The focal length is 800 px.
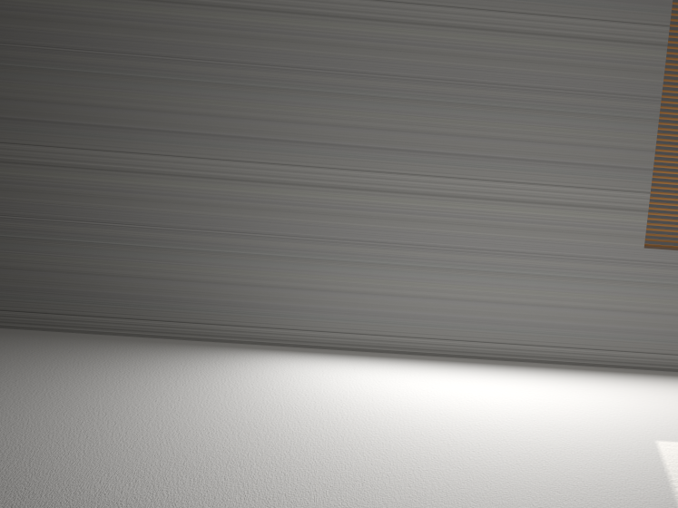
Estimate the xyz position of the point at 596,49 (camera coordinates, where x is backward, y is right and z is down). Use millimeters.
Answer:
(-4075, 1337, -1062)

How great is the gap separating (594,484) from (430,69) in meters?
2.23

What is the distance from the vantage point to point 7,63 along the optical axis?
409cm

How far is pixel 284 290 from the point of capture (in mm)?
4256

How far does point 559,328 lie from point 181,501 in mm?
2485

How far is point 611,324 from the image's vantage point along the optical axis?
429 centimetres

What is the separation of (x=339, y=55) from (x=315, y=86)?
0.65ft

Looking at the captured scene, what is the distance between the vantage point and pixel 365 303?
14.0 feet

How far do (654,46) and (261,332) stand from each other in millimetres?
2544

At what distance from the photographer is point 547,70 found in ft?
13.4

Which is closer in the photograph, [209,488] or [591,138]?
[209,488]

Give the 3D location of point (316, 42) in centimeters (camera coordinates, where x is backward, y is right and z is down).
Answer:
(-407, -12, -108)

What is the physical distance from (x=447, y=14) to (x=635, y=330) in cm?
197

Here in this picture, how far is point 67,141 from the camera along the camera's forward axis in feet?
13.6

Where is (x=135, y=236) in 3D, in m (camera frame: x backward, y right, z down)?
(-4.21, -1.05, -0.09)

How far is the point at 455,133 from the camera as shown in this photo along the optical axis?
4.14m

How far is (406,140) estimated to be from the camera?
4142mm

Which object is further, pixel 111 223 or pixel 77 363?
pixel 111 223

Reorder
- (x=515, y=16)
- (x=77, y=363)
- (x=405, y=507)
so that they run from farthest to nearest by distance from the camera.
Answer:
1. (x=515, y=16)
2. (x=77, y=363)
3. (x=405, y=507)

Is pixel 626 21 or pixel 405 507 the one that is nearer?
pixel 405 507

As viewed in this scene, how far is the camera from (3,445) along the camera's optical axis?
280 centimetres

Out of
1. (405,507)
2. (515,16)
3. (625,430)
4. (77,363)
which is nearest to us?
(405,507)

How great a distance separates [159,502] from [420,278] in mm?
2126
